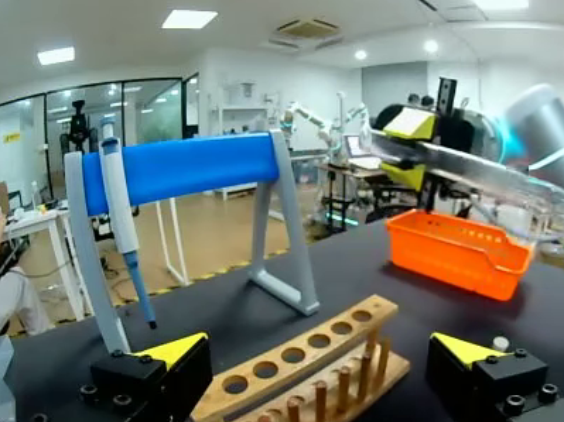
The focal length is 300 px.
Q1. Find the distance between the spot at pixel (402,59) and the camera. A rough figure will do. Spell it out.
A1. Four hundred ninety centimetres

Q2. Which one is more in the foreground, the spot at pixel (438,167) or the spot at pixel (339,9)?
A2. The spot at pixel (438,167)

Q3. Let me know the depth of the spot at pixel (235,325). A rough figure will do. Spell it out.
A3. Forty-two centimetres

Q4. Of the spot at pixel (259,16) and the spot at pixel (389,146), which one is farther from the camera?
A4. The spot at pixel (259,16)

Q5. What's the z-distance of the spot at pixel (509,75) from the camera? A rough figure will do. Spell it out.
A5. Three hundred forty-eight centimetres

Q6. What is the Euclidean distance between the spot at pixel (402,59) and the spot at pixel (235,325)? A rough figure will do. Spell it out.
A6. Five hundred ninety centimetres

Q7. The spot at pixel (438,167) and the spot at pixel (389,146): distance? A rough figure will do. Spell it out.
A7. Four centimetres

